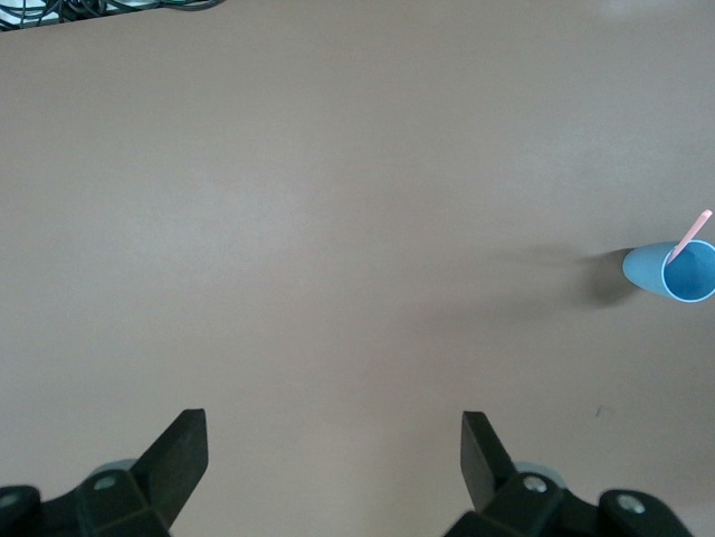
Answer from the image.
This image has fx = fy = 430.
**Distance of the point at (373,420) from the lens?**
approximately 25.9 inches

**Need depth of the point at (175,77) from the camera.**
approximately 24.2 inches

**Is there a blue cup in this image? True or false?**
true

